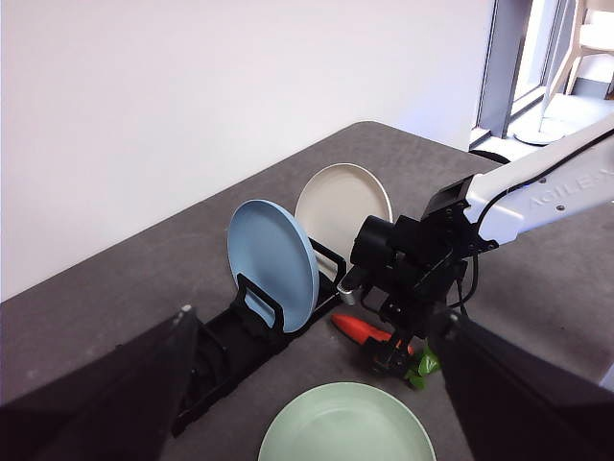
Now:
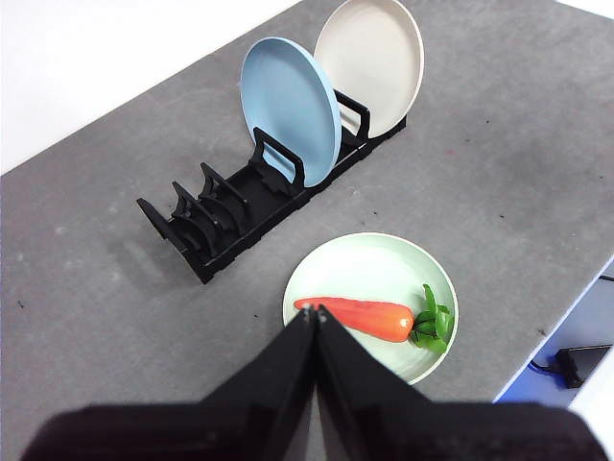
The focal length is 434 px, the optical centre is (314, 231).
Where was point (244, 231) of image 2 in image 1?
[220, 379]
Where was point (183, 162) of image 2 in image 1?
[165, 304]
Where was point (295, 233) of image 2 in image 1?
[272, 381]
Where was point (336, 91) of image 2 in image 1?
[314, 243]
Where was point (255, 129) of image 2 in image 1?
[239, 275]
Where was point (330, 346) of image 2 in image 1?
on the gripper
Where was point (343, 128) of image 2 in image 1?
[321, 274]
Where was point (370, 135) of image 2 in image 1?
hidden
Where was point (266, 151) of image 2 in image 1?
[247, 295]
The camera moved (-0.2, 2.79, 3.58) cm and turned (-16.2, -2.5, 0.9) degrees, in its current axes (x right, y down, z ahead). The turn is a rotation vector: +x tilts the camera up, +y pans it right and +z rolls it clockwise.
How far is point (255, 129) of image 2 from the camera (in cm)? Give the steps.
In image 1: (239, 275)
Lens distortion: small
Corrected for the turn = (239, 275) rotated by (16.2, 2.5, -0.9) degrees = (257, 152)
Disparity in y = 152 - 129 = 23 px
Pixels from centre = 152 - 231 = -79 px
Depth = (focal length * move down - pixels from centre * move ahead) / disparity = (434 * 2.79 - (-79) * 3.58) / 23 = (1210.86 - (-282.82)) / 23 = 1493.68 / 23 = 64.9 cm
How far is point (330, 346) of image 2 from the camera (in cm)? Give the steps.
In image 1: it moves with the camera, so can't triangulate
Depth by eye: about 10.2 cm
